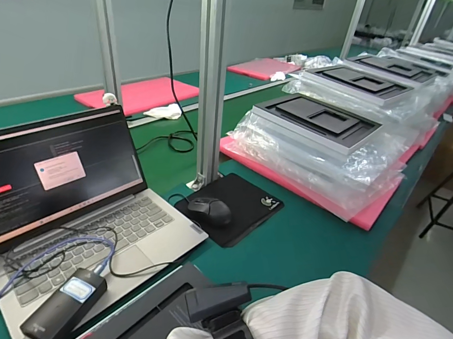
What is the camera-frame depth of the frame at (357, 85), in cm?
99.5
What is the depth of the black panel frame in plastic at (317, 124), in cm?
82.2
